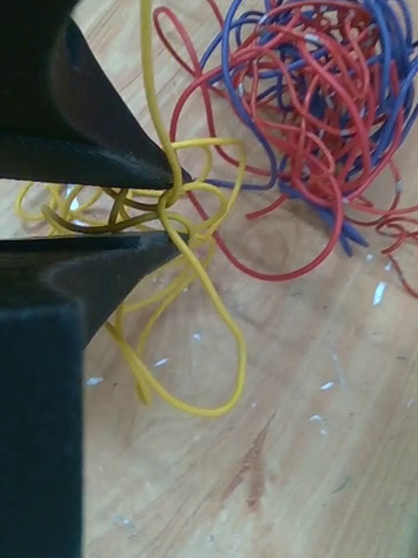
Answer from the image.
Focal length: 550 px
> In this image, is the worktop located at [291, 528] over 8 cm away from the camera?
Yes.
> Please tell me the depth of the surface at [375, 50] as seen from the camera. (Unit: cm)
15.3 cm.
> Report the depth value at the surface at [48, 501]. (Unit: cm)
3.5 cm.
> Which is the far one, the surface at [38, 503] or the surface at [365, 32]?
The surface at [365, 32].
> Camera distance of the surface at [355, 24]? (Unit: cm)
15.1 cm.
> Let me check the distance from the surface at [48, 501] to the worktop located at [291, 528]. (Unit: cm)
15.2 cm.
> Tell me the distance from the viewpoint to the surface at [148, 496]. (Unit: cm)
16.8 cm.
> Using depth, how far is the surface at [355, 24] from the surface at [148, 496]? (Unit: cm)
15.1 cm.
